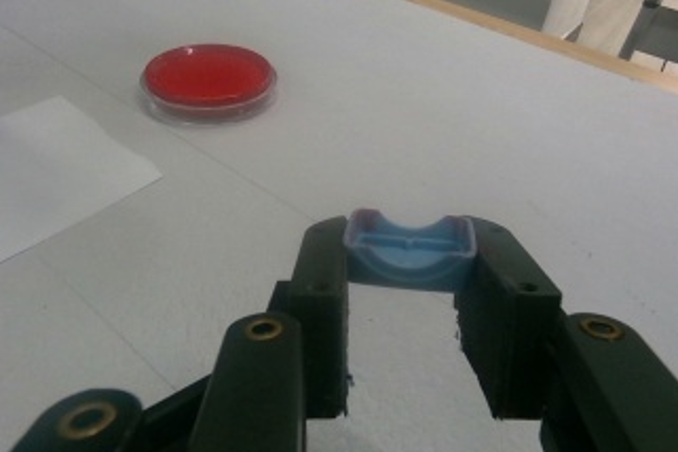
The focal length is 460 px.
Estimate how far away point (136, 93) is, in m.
0.279
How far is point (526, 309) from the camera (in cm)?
6.8
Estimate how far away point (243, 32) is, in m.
0.358
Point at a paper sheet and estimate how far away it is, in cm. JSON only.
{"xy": [15, 176], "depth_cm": 21.7}
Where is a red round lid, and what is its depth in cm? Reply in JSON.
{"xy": [210, 74], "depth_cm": 27.8}
